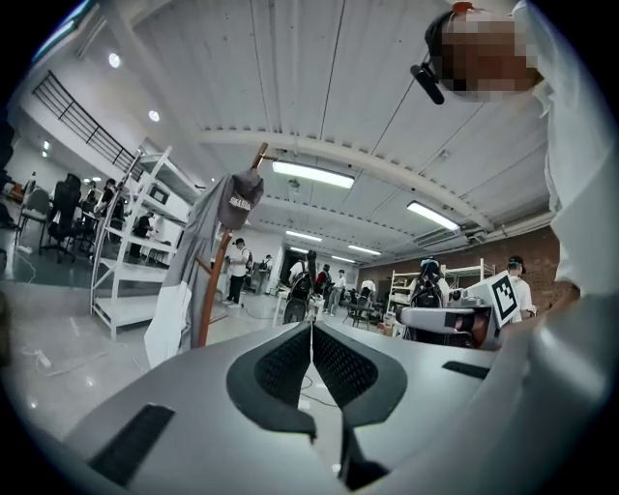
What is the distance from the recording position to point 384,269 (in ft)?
18.217

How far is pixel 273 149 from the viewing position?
2040 millimetres

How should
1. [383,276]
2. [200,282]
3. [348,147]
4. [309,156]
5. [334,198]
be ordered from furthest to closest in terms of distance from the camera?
[383,276], [334,198], [309,156], [348,147], [200,282]

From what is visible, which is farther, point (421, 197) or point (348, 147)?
point (421, 197)

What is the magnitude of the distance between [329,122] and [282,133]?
0.671 metres

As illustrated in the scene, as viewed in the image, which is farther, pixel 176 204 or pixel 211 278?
pixel 176 204

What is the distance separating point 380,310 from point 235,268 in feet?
15.519

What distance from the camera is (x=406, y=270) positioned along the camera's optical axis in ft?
15.407

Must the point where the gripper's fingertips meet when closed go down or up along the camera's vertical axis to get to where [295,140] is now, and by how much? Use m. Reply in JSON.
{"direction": "up", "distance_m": 1.422}

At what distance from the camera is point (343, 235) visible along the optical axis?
5.030 meters

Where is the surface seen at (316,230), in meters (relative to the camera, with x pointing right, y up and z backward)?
(0.255, 0.625, -5.066)

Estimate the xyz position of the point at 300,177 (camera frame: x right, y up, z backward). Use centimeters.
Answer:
(-17.5, 136.8, -264.6)

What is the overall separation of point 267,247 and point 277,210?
4.397 feet

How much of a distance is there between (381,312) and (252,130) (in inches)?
229.97

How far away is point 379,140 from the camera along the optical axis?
4.924ft

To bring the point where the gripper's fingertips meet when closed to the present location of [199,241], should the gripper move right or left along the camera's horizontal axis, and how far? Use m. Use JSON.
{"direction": "left", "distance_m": 0.431}

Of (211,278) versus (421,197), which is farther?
(421,197)

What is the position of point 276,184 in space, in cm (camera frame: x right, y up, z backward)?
(-72.9, 141.2, -301.4)

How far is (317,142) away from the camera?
1727 millimetres

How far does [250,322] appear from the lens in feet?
8.555

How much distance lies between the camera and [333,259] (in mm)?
5227

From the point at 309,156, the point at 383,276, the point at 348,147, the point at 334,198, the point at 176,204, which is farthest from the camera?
the point at 383,276

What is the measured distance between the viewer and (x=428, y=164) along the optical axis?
154.4 cm

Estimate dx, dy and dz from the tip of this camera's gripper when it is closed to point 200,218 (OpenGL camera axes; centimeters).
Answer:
(-43.2, 17.3, -38.0)

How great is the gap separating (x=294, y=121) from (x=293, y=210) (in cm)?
240.0

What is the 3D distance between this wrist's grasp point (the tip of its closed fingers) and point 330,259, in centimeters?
516.9

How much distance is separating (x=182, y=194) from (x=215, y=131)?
44.36 inches
